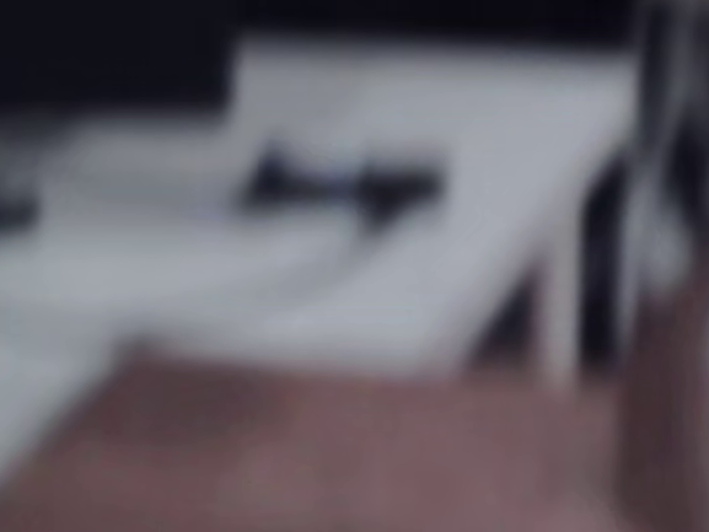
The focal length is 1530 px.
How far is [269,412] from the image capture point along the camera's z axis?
51.3 centimetres

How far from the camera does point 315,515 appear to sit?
46.0 centimetres

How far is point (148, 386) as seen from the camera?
533 mm

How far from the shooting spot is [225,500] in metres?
0.470

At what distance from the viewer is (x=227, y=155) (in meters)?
0.726

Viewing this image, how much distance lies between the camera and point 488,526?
1.464 feet
